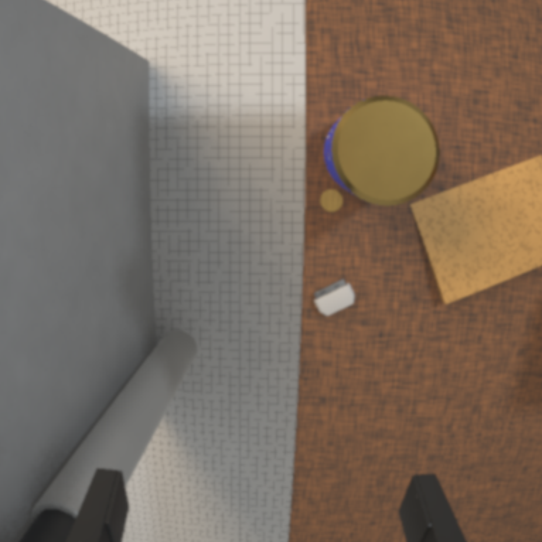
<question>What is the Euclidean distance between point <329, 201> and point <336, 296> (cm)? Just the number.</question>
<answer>8.4</answer>
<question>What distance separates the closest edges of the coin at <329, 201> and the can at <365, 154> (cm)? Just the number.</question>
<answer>0.6</answer>
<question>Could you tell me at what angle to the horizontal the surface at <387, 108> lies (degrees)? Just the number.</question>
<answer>2</answer>
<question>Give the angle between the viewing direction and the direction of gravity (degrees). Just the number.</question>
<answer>13</answer>
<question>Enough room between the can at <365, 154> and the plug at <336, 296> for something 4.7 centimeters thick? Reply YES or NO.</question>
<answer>YES</answer>
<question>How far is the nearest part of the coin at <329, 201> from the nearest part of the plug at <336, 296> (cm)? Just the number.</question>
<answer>6.0</answer>
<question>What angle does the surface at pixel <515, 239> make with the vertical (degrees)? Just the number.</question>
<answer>81</answer>
